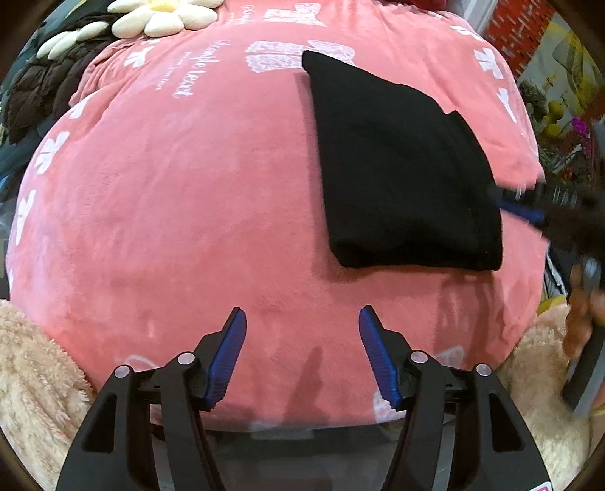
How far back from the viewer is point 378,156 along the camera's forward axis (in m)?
0.20

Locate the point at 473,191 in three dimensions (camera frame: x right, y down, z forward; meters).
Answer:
(0.190, -0.069, 0.209)

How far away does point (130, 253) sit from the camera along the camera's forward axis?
16.1 centimetres

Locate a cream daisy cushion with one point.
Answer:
(166,16)

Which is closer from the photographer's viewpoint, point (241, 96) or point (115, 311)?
point (115, 311)

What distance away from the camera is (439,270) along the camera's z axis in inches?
7.83

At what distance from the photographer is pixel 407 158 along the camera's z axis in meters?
0.20

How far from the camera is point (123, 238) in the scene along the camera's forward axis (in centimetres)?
16.3

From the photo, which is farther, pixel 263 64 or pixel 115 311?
pixel 263 64

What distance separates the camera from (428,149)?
21.4cm

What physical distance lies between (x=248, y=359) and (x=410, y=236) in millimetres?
159

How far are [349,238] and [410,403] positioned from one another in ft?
0.42

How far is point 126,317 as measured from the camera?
145 millimetres

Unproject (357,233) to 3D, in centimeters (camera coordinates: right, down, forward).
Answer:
(3.9, -1.4, 17.4)

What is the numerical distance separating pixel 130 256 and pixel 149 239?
0.02 metres

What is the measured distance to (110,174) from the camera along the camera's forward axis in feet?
0.60

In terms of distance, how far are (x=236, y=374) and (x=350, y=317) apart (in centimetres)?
9.5

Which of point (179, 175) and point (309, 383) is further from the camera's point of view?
point (179, 175)
